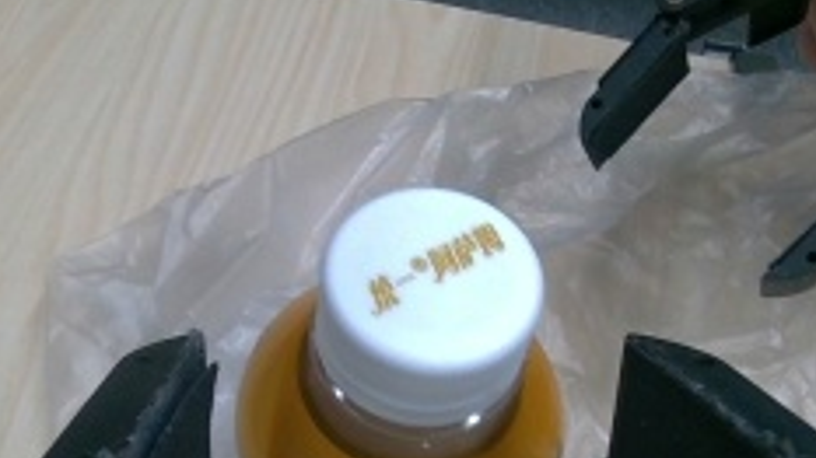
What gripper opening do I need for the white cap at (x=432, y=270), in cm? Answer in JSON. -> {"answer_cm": 2.8}
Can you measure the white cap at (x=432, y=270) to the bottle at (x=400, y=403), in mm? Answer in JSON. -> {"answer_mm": 18}
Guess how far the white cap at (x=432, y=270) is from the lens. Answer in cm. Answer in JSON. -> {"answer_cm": 9.8}
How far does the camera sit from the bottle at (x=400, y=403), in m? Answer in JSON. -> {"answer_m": 0.101}
